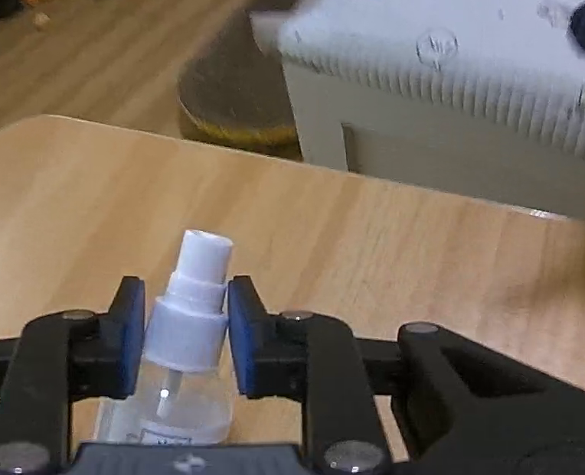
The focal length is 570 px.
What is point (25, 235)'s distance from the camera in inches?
11.22

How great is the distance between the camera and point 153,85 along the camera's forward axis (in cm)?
119.4

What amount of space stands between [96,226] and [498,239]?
0.195 m

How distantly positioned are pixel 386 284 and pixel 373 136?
13.53 inches

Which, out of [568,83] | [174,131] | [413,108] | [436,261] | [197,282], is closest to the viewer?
[197,282]

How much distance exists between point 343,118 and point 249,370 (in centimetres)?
47.5

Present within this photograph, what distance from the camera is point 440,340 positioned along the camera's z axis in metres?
0.101

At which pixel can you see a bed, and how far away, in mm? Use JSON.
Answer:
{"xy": [501, 11], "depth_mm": 449}

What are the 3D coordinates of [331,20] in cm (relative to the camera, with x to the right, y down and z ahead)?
(4.0, -19.6, 49.6)

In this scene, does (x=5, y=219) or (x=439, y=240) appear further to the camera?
(x=5, y=219)

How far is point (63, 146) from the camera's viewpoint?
12.81 inches

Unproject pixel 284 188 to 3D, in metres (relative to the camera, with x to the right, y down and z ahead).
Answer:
(-0.004, -0.024, 0.277)

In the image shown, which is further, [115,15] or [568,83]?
[115,15]

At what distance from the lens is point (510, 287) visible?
0.732 ft

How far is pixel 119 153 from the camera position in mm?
313

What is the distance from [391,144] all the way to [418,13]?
0.131m

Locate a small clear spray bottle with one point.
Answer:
(191, 332)

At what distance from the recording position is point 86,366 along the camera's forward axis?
0.100 metres

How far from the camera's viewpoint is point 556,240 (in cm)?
23.2
